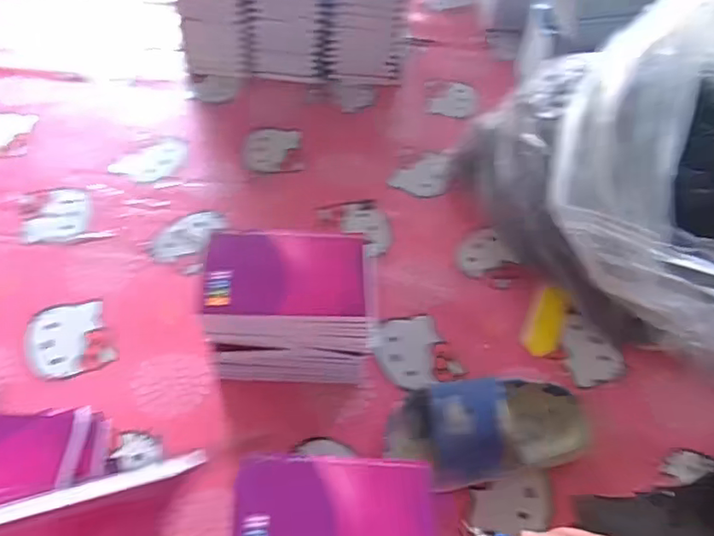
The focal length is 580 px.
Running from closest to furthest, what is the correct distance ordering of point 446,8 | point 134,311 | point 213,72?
point 134,311, point 213,72, point 446,8

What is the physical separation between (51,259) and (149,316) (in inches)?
4.84

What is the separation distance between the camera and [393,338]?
0.563m

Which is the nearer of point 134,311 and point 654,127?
point 654,127

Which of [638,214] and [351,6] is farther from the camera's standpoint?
[351,6]

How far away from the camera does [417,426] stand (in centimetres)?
48.2

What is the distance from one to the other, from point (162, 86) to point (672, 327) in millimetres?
657

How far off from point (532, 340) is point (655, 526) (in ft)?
0.604

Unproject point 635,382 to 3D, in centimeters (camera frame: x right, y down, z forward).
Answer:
(26.0, 10.7, 54.1)

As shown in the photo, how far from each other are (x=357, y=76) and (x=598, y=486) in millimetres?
564

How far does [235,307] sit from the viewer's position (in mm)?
439

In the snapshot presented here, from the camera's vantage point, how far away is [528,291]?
0.590 metres

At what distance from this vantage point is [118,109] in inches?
28.40

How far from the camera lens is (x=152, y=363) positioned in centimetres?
52.8

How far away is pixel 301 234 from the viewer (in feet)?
1.548

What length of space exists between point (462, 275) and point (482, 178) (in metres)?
0.112

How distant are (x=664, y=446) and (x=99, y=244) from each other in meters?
0.581

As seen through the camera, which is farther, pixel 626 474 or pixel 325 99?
pixel 325 99

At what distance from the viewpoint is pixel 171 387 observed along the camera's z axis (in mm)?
511

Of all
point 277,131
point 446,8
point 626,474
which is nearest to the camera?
point 626,474

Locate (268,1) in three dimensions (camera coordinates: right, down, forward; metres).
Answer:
(-0.110, -0.330, 0.717)

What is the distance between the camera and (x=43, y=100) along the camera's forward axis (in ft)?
2.373

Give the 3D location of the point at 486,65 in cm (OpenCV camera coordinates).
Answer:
(19.3, -30.1, 86.3)
